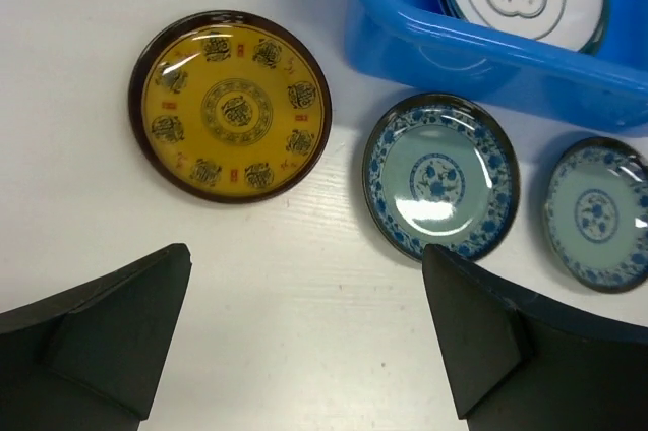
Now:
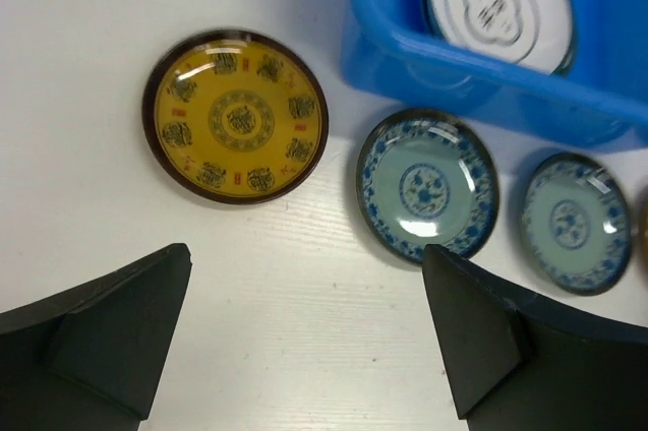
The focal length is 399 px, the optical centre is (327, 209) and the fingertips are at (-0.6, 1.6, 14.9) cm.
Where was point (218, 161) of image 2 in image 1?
[212, 157]
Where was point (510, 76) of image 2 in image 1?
[531, 56]
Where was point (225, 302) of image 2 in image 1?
[227, 304]
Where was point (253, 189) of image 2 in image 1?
[251, 187]
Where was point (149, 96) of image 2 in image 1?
[135, 88]
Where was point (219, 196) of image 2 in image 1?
[214, 195]
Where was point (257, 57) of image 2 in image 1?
[253, 41]
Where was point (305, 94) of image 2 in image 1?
[306, 80]
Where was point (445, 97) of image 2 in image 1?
[459, 80]
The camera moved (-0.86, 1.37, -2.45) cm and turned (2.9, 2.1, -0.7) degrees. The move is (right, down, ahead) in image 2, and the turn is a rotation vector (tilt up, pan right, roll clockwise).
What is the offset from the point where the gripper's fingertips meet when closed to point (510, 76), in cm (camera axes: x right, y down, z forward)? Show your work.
In image 1: (531, 56)
Lens distortion: small
Corrected for the turn = (531, 56) rotated by (-2.9, -2.1, 0.7) degrees = (511, 84)
Parallax in y = 84 - 76 = 8 px, too small to triangulate
Depth: about 27.0 cm
Right of the camera: about 12.5 cm
Down from the camera: about -9.1 cm
From the fingertips = (right, down, depth) - fingertips = (12.5, -9.1, 27.0) - (-0.6, 1.6, 14.9) = (13.1, -10.7, 12.1) cm
Between the fingers? no
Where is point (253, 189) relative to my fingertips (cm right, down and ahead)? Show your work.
In image 1: (251, 187)
Lens distortion: small
Corrected for the turn = (251, 187) rotated by (-2.9, -2.1, 0.7) degrees = (236, 206)
Parallax in x = 236 - 253 = -17 px
Pixels from centre = 236 - 327 = -91 px
Depth = (focal length * move right - pixels from centre * move ahead) / parallax = (399 * (-0.86) - (-91) * (-2.45)) / (-17) = (-343.14 - 222.95) / (-17) = -566.09 / (-17) = 33.3 cm
Right of the camera = (x - centre x) * depth / focal length = (253 - 327) * 33.3 / 399 = -6.2 cm
Down from the camera = (y - centre y) * depth / focal length = (189 - 209) * 33.3 / 399 = -1.7 cm
From the fingertips = (right, down, depth) - fingertips = (-6.2, -1.7, 33.3) - (-0.6, 1.6, 14.9) = (-5.6, -3.3, 18.4) cm
Between the fingers? no
